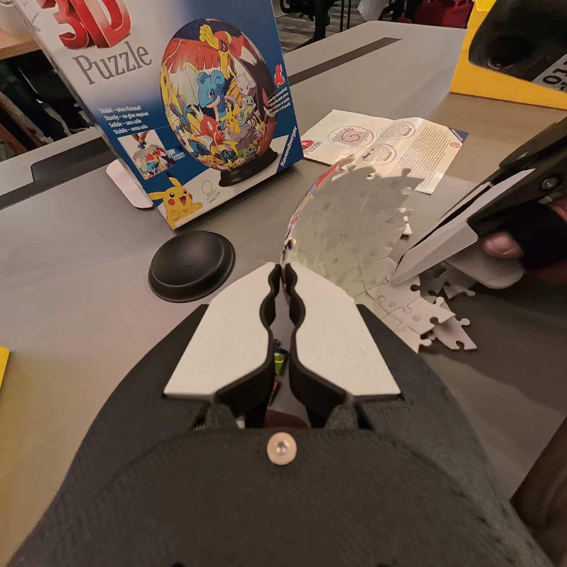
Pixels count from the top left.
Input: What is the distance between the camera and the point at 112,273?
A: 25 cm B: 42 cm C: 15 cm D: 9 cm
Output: A: 25 cm
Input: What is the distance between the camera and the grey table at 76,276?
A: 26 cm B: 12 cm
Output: A: 26 cm
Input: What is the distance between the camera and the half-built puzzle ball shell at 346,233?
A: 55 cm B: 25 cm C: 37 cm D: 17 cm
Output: D: 17 cm
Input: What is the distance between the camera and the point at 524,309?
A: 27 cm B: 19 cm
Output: B: 19 cm
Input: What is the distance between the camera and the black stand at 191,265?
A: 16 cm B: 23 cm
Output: B: 23 cm
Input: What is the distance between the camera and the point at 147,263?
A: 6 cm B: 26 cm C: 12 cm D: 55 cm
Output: B: 26 cm
